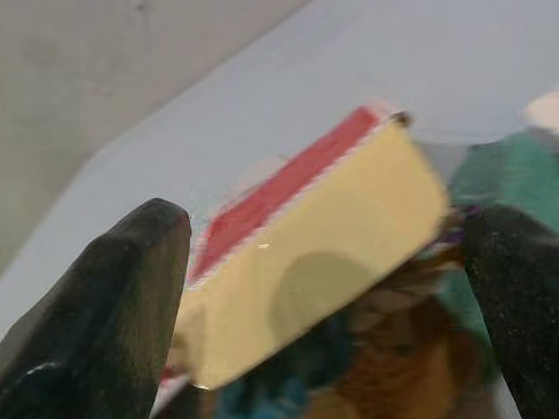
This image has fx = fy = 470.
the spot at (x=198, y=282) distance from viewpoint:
137 mm
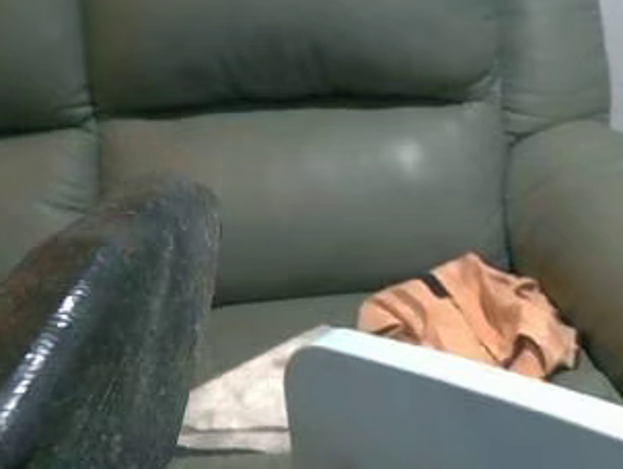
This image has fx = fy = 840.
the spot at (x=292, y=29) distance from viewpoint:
986 mm
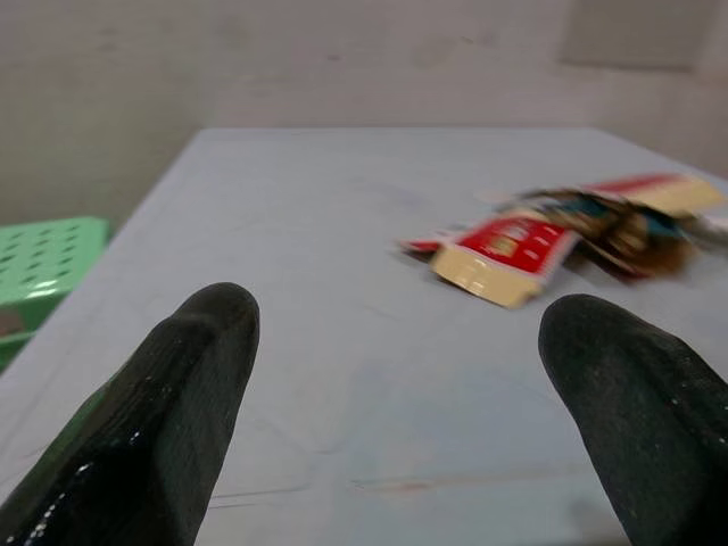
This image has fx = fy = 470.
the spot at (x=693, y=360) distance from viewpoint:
69 mm
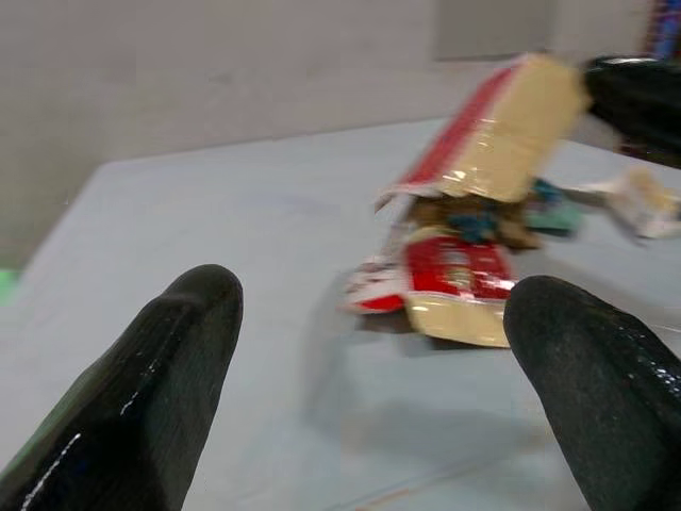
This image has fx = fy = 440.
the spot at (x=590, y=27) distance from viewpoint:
978 mm
